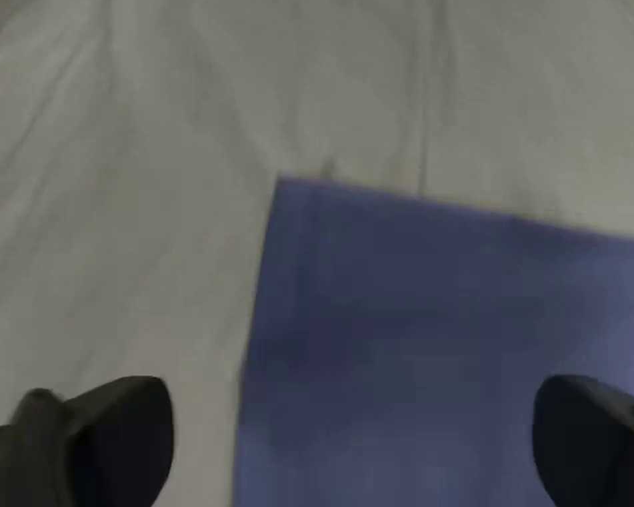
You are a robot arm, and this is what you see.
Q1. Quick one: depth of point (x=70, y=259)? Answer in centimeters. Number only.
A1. 15.2

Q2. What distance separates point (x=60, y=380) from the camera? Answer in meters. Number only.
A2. 0.132

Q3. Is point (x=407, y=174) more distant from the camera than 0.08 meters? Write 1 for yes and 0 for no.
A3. 1

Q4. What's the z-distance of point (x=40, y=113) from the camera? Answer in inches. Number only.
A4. 7.2

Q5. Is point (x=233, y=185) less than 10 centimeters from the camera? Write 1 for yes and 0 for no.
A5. 0

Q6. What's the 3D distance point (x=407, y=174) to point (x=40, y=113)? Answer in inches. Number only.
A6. 8.7

